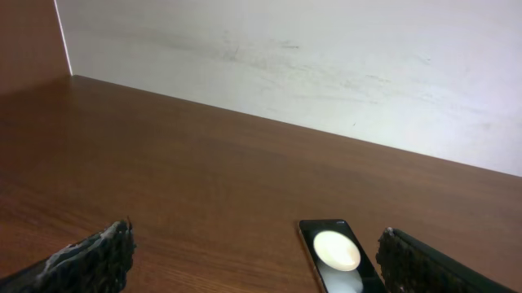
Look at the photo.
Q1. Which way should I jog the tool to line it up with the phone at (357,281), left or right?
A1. right

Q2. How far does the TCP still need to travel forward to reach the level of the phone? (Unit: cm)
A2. 12.2

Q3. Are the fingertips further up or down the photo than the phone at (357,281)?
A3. up

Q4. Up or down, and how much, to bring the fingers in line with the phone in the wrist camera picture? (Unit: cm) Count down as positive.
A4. 18.6

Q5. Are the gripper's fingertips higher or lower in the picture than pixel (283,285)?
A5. higher

